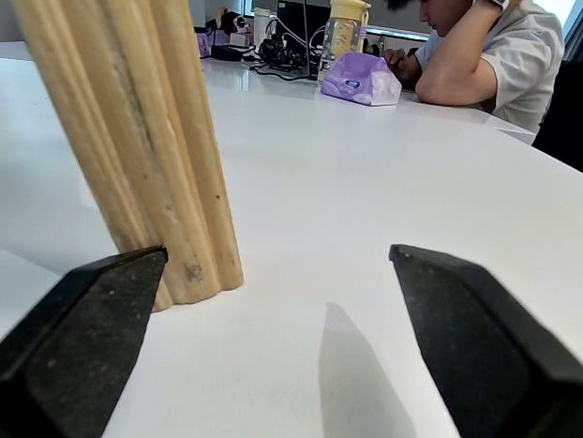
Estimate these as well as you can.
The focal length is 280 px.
From the camera's viewpoint, the closer of point column 107, row 343 and point column 313, row 279 is point column 107, row 343.
Relative to the camera, point column 509, row 101 sits at a depth of 72.7 centimetres.
In camera coordinates, point column 126, row 324 has a depth of 7.3 centimetres.
Point column 123, row 335 lies at roughly 7.2 centimetres from the camera.
Relative to the camera, point column 146, row 37 sits at a depth of 8.1 centimetres.
The z-distance from the camera to point column 62, row 93 is 7.6 centimetres.
